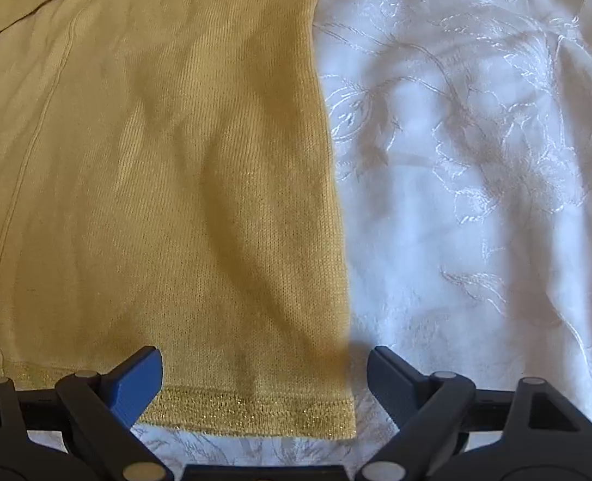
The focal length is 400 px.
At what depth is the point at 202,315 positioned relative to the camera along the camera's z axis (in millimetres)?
158

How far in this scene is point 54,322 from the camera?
6.65 inches

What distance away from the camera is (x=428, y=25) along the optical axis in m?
0.187

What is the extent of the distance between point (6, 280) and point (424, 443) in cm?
21.8

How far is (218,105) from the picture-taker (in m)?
0.188

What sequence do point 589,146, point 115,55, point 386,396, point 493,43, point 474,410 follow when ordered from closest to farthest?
point 474,410 < point 386,396 < point 589,146 < point 493,43 < point 115,55

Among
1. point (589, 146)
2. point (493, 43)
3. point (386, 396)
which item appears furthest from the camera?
point (493, 43)

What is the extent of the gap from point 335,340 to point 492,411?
70 millimetres

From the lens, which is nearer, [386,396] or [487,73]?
[386,396]

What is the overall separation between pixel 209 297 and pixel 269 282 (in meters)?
0.027

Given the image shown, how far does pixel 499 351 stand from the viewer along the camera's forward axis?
0.463 feet

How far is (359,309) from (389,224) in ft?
0.116

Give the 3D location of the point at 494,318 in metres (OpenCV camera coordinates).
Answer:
(0.079, 0.030, 0.145)

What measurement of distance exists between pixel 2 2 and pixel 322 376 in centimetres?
50.2

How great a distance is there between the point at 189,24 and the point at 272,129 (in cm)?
10.8

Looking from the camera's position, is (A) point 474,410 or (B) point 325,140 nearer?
(A) point 474,410

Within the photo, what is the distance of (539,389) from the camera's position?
0.080 metres

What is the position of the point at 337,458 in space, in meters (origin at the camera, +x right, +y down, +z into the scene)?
(0.017, 0.083, 0.140)

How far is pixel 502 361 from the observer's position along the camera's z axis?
140 millimetres

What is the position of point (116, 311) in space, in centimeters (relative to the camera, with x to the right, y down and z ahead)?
(-7.9, 3.1, 16.5)

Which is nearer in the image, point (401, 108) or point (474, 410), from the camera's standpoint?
point (474, 410)

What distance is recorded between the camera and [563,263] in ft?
0.465

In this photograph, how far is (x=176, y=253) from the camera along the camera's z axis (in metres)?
0.169
